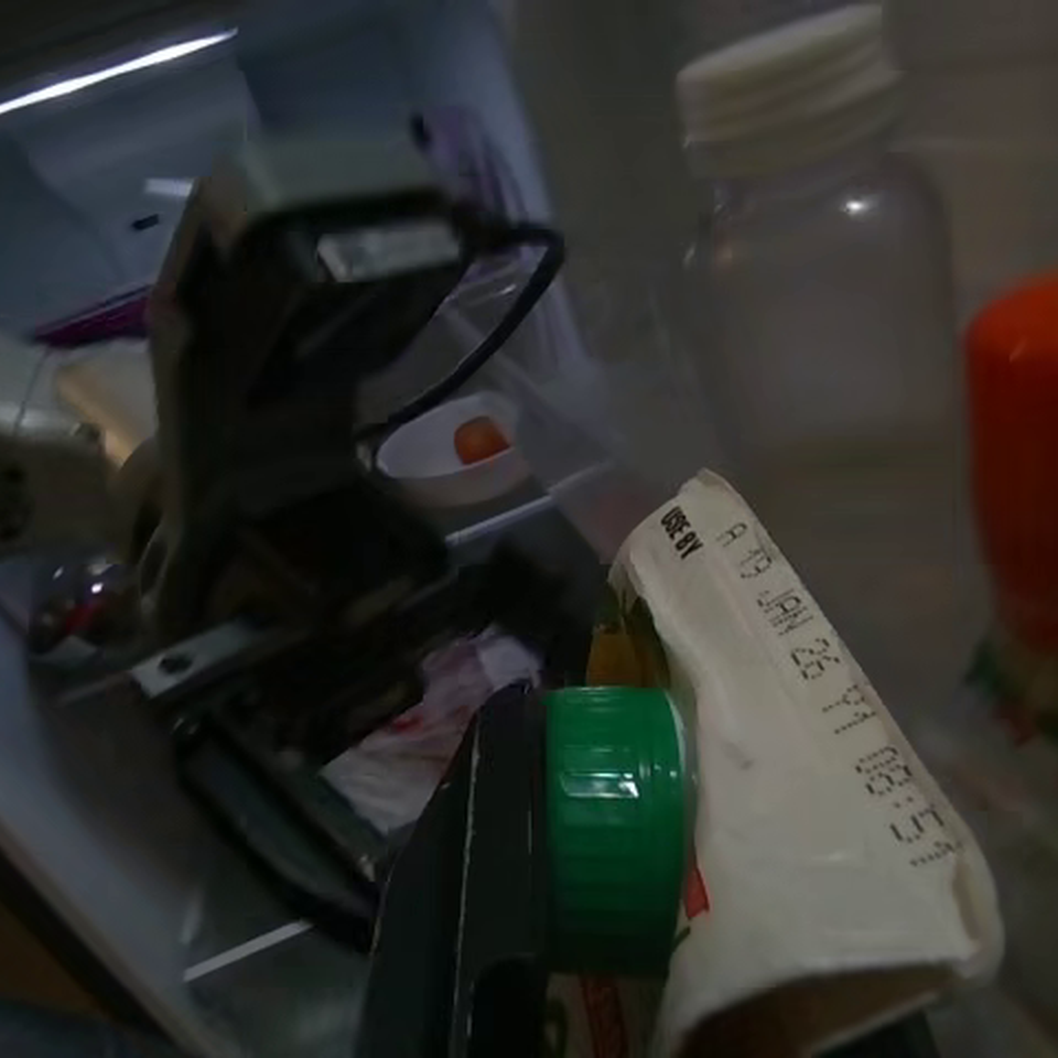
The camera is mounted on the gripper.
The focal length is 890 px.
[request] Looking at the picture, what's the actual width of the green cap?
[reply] 0.012 meters
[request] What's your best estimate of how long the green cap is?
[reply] 0.025 meters
